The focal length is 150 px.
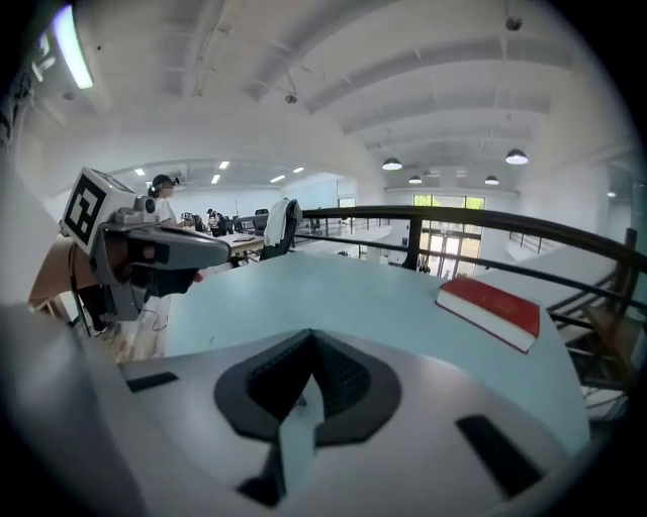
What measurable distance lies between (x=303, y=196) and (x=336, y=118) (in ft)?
10.051

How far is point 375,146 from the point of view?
4891 millimetres

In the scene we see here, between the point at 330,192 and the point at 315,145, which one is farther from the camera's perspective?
the point at 330,192

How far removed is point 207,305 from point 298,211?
1057 millimetres

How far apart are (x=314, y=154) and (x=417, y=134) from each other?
3595 mm

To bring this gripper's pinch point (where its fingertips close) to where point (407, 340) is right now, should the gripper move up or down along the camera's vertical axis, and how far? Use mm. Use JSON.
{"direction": "down", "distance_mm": 121}

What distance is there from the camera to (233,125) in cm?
216.6

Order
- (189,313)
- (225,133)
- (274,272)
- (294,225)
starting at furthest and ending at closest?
(225,133), (294,225), (274,272), (189,313)

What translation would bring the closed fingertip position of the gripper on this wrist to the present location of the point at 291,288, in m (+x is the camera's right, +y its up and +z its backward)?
(-0.083, -0.056, -0.423)

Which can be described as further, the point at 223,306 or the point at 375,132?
the point at 375,132

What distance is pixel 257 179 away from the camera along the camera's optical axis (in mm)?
5380

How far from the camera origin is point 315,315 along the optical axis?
0.381m

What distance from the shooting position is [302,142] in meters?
3.284

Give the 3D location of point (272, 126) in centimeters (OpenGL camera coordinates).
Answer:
(-98.1, 289.9, -268.5)

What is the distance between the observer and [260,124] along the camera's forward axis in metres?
2.498

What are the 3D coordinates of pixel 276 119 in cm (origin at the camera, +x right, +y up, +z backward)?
(-91.3, 312.6, -268.6)

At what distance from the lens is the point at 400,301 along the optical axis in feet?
1.323

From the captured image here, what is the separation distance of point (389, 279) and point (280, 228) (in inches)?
38.45

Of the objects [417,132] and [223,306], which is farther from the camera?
[417,132]

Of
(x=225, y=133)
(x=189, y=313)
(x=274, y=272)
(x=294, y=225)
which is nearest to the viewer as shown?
(x=189, y=313)

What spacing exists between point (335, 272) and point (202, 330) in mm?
514

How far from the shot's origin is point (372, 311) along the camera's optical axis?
1.238ft

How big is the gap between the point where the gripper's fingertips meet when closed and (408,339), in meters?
0.285

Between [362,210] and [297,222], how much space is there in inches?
21.05

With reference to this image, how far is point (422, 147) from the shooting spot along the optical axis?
4.277 metres

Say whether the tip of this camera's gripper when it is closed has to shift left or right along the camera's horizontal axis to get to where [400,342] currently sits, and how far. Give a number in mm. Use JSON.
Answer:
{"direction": "right", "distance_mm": 179}

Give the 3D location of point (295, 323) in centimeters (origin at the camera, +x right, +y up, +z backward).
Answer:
(-5.2, -16.1, -35.3)
